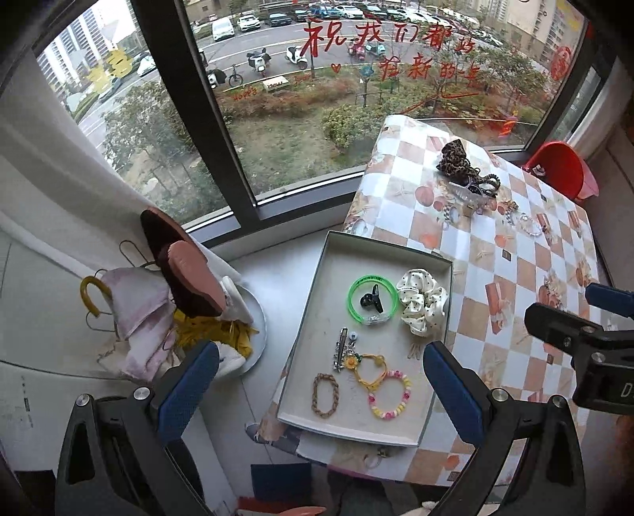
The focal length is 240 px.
- Could you work out the distance between the black hair clip @ (371, 300) and the cream dotted scrunchie @ (422, 302), in centimeters?
- Somewhere around 7.7 centimeters.
- Which lies at the greater depth: the cream dotted scrunchie @ (422, 302) or the point at (151, 355)?
- The point at (151, 355) sits farther back.
- What's the range from the camera to the tray @ (313, 314), in centimeters?
- Somewhere near 36.7 centimeters.
- Need depth of the black hair clip @ (371, 300) from the camera. Give it in centimeters.
- 35.3 centimeters or so.
- Estimate depth: the point at (277, 172). Give it in centimeters.
- 78.6 centimeters from the camera.
- Kindly provide the distance between the point at (363, 253) and the tray @ (313, 314). Give it in centimeters.
- 12.9 centimeters or so.
- In this picture, how far from the camera is the point at (322, 99), in centimeters?
- Its depth is about 56.3 centimeters.
- Estimate the true distance between the point at (151, 355) and the point at (372, 438). Give it in centimeters.
- I get 42.7 centimeters.
